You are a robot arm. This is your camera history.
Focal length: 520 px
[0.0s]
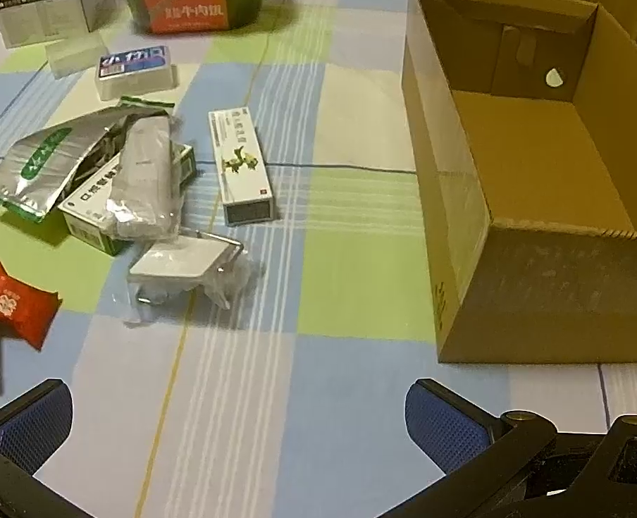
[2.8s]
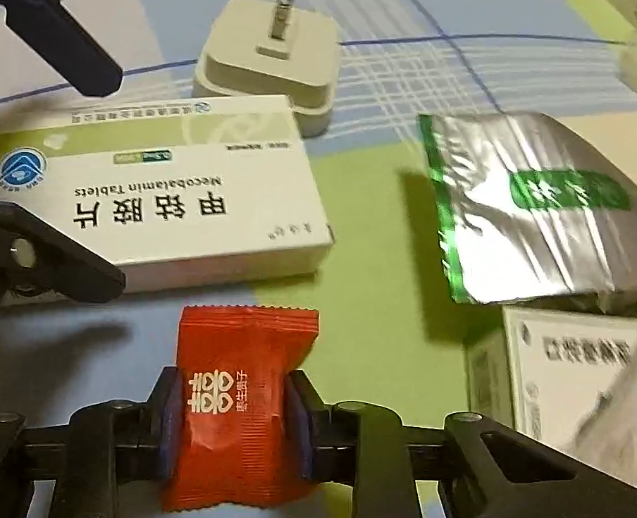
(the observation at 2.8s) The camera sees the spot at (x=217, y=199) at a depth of 17 centimetres.
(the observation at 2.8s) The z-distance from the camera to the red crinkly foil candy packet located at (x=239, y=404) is 13 centimetres.
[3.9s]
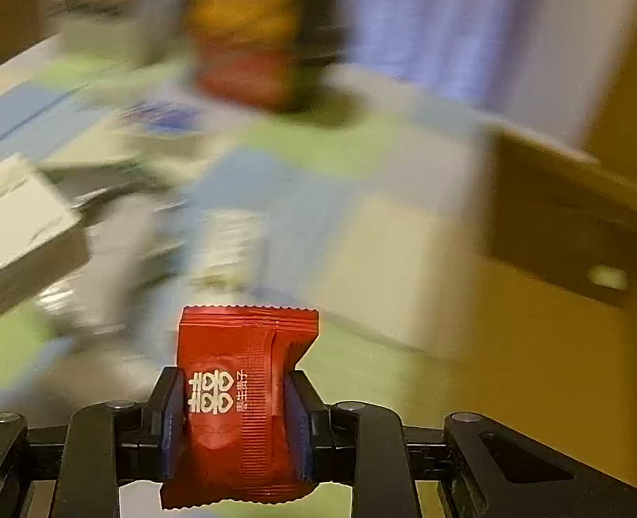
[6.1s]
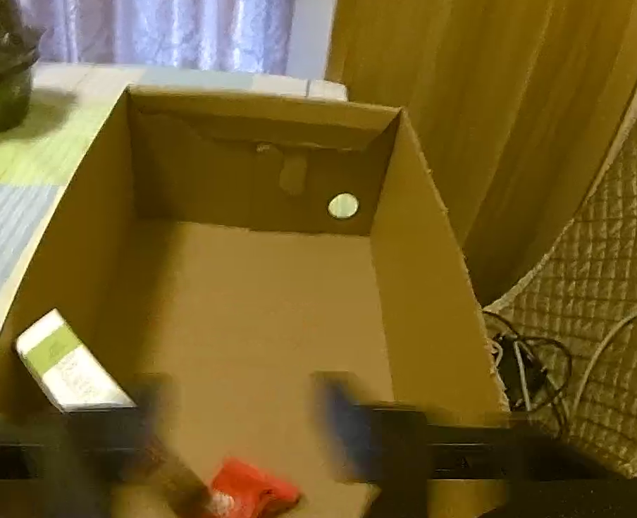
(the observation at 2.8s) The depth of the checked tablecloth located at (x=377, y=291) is 20 centimetres.
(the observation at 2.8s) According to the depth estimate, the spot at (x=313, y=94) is 21 centimetres from the camera.
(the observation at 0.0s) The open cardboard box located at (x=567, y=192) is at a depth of 45 centimetres.
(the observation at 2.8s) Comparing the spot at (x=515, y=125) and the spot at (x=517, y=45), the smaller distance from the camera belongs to the spot at (x=515, y=125).
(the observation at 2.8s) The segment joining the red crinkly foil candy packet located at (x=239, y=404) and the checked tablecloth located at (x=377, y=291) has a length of 9 centimetres.
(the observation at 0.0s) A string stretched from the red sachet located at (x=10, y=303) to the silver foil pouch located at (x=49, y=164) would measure 13 centimetres.
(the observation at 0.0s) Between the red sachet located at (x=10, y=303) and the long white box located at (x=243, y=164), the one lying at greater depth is the long white box.
